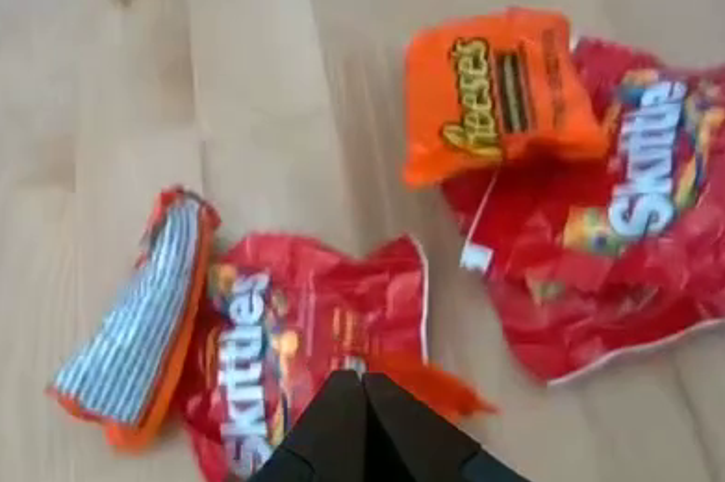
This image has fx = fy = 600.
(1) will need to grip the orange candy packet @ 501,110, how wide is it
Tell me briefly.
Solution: Just about 4.9 centimeters.
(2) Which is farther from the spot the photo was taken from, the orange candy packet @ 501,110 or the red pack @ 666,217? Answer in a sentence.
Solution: I think the orange candy packet.
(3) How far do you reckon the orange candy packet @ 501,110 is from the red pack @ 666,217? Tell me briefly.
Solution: About 5.2 centimeters, straight-line.
